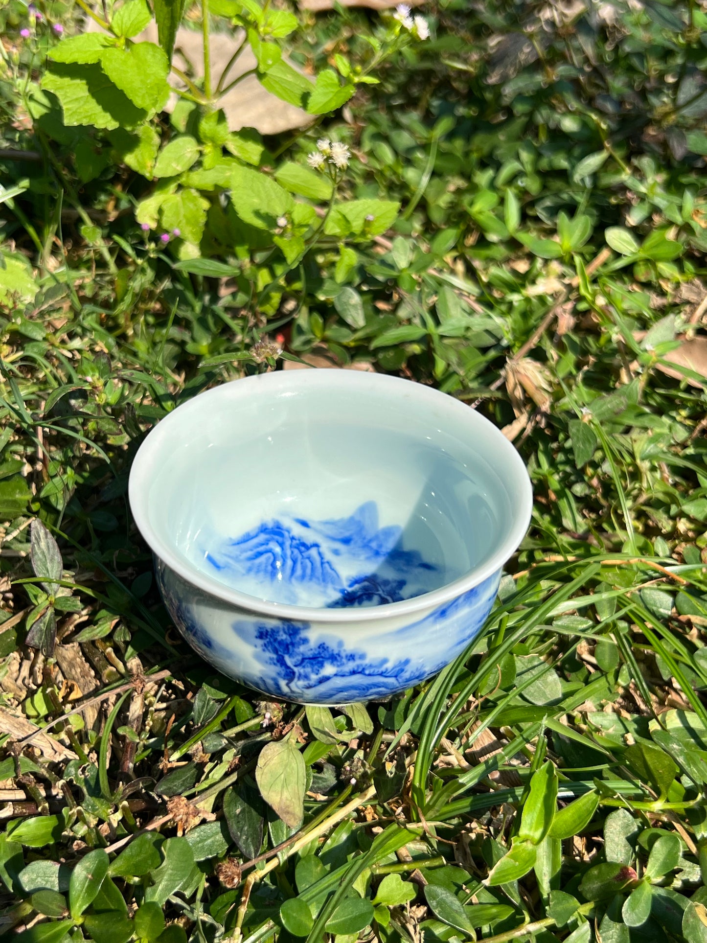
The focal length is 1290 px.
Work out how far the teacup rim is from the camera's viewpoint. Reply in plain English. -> About 22.3 cm.
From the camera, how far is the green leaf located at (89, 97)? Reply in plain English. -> Somewhere near 28.9 cm.
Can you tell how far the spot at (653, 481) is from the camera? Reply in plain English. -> That's 31.2 cm.
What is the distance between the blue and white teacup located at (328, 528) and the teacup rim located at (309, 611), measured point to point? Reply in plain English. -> 7.7 cm
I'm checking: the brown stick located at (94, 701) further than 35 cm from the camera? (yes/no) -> no
